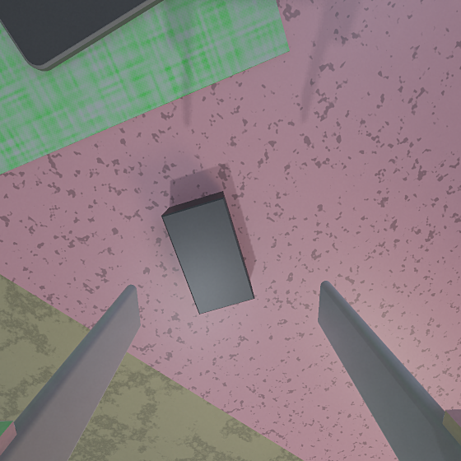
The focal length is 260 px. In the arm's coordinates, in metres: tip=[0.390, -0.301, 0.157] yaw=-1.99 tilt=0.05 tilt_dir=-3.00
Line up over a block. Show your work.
Block: pixel (209, 252)
Where the gripper would land: (224, 236)
Gap right in the image ≈ -0.012 m
Gap up in the image ≈ -0.012 m
Image right, in the arm's axes = (cos(yaw), sin(yaw)) = (cos(-1.99), sin(-1.99)) = (-0.407, -0.913)
Image up, in the arm's axes = (-sin(yaw), cos(yaw)) = (0.913, -0.407)
Move = gap right × image right + gap up × image up = -0.012 × (-0.407, -0.913) + (-0.012) × (0.913, -0.407) = (-0.006, 0.016) m
Target = tip + move = (0.390, -0.301) + (-0.006, 0.016) = (0.384, -0.285) m
Length of the move = √((-0.006)² + 0.016²) = 0.017 m
Already lined up (within 0.02 m)? 0.017 < 0.02, so yes
